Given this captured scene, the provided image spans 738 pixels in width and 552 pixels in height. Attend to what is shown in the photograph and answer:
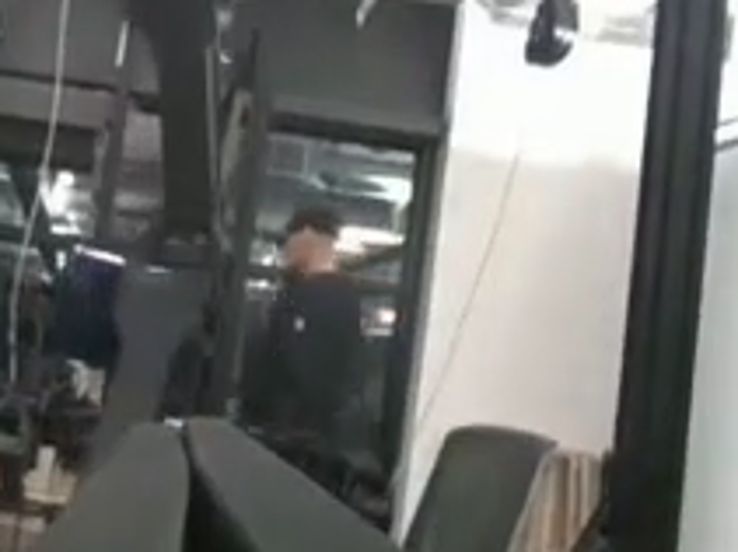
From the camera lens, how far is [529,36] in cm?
428.9

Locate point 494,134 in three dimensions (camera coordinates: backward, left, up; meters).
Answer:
(-4.251, -0.416, 0.504)

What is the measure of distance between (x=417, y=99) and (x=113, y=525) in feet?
14.104

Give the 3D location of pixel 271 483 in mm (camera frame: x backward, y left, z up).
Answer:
(-90, 8, -16)

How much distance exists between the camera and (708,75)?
0.896 meters

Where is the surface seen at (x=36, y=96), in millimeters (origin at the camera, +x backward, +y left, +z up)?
(-4006, 1210, 663)

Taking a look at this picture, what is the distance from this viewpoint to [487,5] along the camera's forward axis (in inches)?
170.61

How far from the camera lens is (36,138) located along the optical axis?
3994 mm

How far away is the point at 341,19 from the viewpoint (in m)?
4.306

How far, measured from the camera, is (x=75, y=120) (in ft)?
13.203

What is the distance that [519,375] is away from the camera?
412.5 cm

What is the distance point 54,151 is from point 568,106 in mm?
1839

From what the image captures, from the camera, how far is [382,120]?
169.13 inches

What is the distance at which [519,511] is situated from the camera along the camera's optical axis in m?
2.335
